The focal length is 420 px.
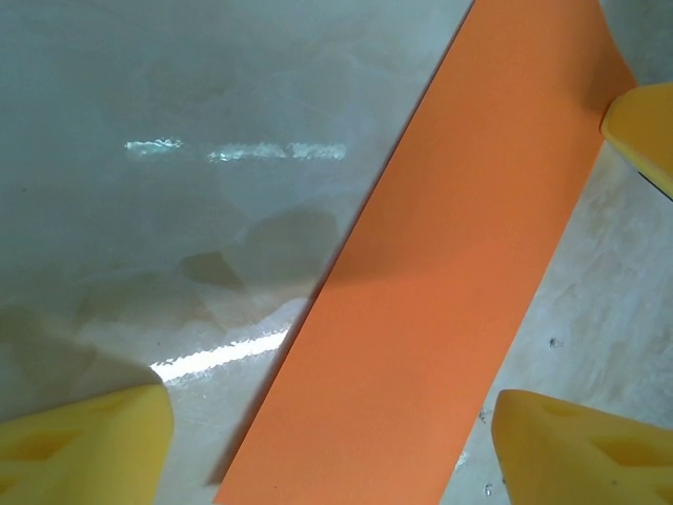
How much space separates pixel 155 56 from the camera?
75 millimetres

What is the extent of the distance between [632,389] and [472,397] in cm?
20.3

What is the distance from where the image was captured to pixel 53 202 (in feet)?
0.24

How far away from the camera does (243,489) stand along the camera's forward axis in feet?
0.38

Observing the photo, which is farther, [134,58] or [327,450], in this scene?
[327,450]

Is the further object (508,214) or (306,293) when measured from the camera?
(508,214)

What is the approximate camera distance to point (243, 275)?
9.7 cm

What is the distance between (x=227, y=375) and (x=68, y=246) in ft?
0.15

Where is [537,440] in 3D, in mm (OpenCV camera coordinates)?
(38, 34, 75)

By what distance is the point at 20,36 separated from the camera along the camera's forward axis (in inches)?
2.53

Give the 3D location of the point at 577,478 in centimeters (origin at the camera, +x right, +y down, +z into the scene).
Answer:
(3.8, 3.4, 6.3)

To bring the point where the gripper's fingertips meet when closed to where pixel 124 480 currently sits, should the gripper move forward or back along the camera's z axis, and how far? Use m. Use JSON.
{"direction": "back", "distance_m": 0.020}

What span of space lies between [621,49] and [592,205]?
62 millimetres

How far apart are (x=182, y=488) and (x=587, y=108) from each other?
18.6 cm

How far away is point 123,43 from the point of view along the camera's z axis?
72 mm

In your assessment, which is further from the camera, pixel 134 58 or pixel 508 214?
pixel 508 214

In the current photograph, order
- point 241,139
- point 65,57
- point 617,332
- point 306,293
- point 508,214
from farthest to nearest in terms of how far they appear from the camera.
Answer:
1. point 617,332
2. point 508,214
3. point 306,293
4. point 241,139
5. point 65,57

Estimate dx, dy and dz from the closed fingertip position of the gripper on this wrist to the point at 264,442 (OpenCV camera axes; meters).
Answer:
(-0.019, 0.017, 0.021)

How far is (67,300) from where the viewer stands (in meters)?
0.08

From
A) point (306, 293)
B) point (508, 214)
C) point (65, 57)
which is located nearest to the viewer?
point (65, 57)

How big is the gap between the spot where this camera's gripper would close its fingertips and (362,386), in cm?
3.8

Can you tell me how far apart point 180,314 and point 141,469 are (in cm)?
3.1

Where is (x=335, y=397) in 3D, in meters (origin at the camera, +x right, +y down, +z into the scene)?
(0.002, 0.043, 0.125)

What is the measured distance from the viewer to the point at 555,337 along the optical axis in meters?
0.20

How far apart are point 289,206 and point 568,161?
12.1 centimetres

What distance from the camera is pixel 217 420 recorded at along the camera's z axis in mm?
105

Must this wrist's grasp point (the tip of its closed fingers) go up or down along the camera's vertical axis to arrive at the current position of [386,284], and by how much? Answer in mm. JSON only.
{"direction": "up", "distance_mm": 26}
